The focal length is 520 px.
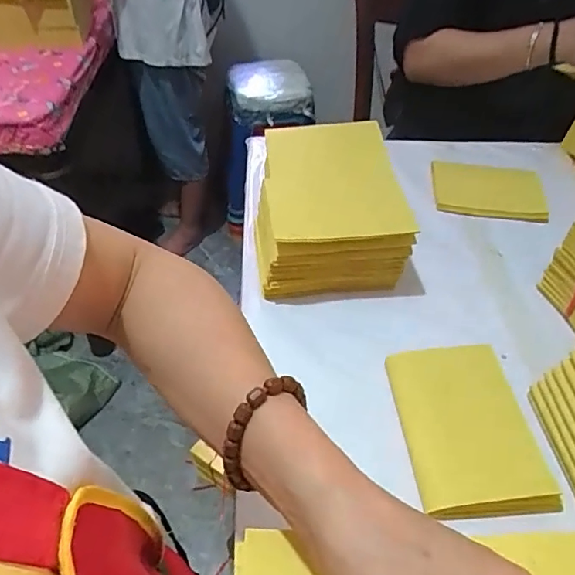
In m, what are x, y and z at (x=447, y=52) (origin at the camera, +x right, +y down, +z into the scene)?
(0.285, -0.419, 0.920)

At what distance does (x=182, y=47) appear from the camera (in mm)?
1460

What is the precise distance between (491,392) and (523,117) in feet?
2.280

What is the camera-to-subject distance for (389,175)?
0.618m

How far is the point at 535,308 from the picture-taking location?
640 mm

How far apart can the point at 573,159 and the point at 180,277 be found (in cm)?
80.0

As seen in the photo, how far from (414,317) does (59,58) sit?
3.808 ft

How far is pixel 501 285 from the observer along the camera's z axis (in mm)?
662

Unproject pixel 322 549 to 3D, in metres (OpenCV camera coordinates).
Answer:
(0.014, 0.103, 0.202)

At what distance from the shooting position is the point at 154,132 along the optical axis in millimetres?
1738

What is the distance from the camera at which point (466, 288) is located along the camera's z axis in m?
0.655

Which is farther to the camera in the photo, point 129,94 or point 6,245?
point 129,94

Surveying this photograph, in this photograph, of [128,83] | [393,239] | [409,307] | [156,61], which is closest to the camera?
[393,239]

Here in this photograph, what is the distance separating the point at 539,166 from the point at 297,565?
82.9 centimetres

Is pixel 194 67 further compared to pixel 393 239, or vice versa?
pixel 194 67

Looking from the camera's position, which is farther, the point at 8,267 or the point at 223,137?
the point at 223,137

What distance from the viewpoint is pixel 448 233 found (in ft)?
2.356

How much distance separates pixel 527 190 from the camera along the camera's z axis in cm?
77.0

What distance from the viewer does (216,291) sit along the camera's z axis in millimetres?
307

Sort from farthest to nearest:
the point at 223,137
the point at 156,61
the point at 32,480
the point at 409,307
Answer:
the point at 223,137
the point at 156,61
the point at 409,307
the point at 32,480

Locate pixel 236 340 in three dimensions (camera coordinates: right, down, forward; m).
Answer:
(-0.028, 0.029, 0.286)

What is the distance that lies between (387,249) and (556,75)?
0.551 metres

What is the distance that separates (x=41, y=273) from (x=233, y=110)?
5.474ft
